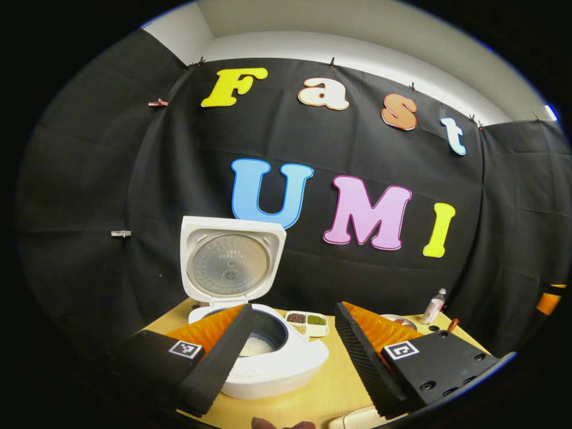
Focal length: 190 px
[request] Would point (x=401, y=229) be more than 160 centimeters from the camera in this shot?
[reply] no
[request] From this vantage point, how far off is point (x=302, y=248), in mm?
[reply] The depth is 717 millimeters.
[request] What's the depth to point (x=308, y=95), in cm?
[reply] Approximately 69.6 centimeters.
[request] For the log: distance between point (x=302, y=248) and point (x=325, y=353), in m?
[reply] About 0.490 meters.
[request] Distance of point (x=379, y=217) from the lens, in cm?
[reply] Maybe 70.2 centimeters.
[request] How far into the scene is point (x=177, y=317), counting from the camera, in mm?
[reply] The camera is 473 millimeters from point (x=177, y=317).
